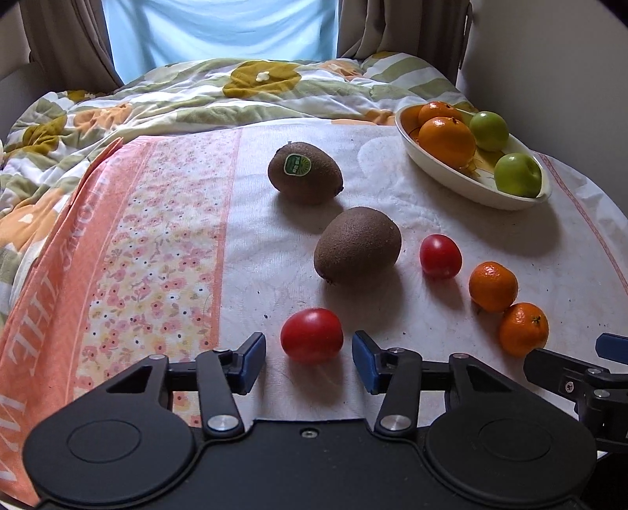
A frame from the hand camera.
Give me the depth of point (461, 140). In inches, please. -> Roughly 9.5 inches.
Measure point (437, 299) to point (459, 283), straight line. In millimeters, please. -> Roughly 26 millimeters.
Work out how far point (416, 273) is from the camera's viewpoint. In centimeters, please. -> Roughly 20.2 centimeters.
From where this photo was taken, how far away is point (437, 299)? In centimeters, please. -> Roughly 18.9 centimeters.
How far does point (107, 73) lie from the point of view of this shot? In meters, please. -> Roughly 0.920 meters.
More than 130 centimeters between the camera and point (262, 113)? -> Nope.
